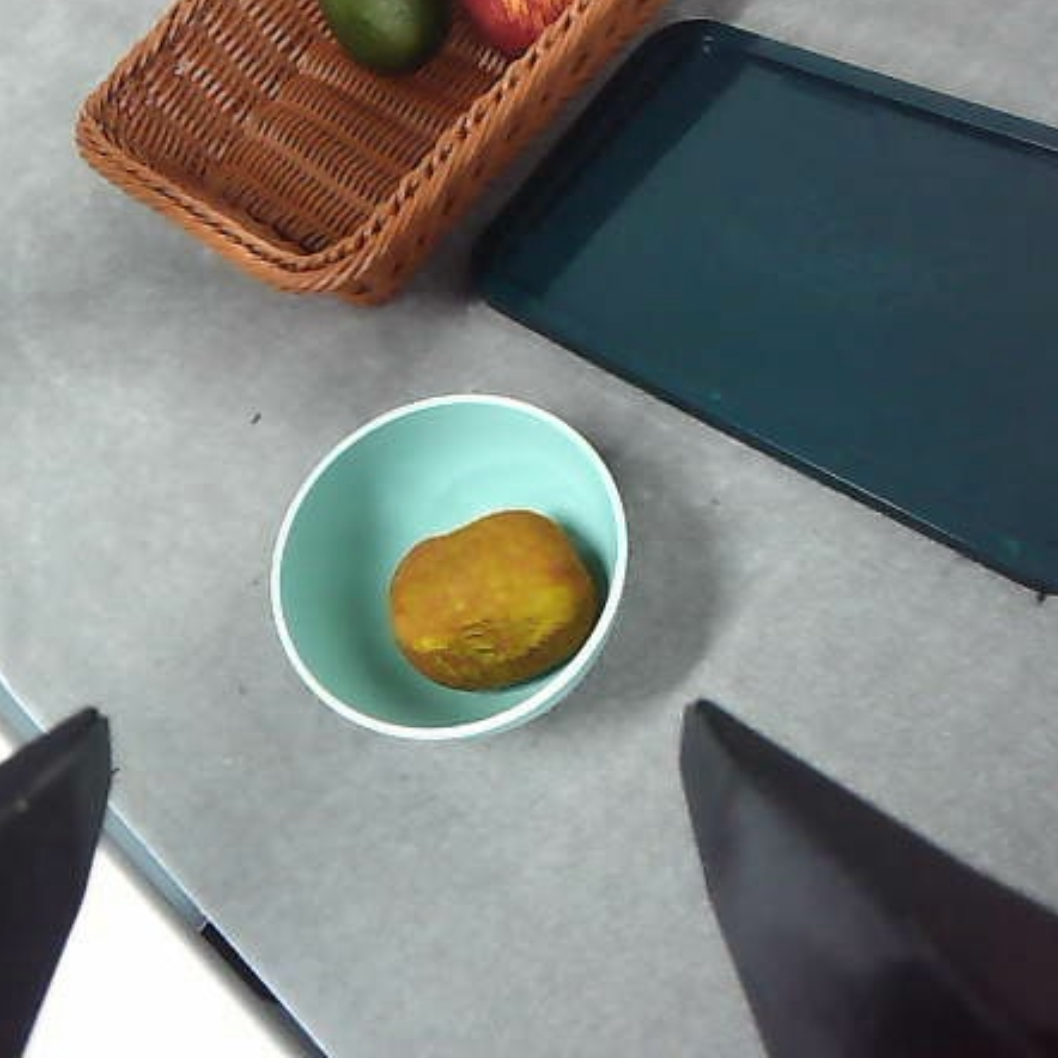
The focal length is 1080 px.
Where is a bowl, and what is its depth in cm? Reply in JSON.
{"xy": [331, 558], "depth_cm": 38.9}
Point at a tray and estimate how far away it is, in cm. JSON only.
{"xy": [831, 269], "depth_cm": 40.7}
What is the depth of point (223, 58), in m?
0.521
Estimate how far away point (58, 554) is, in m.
0.471
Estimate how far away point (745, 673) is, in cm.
35.7
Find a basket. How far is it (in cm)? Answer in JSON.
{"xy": [307, 149], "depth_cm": 51.9}
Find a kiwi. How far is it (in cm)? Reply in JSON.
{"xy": [494, 599], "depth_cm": 34.9}
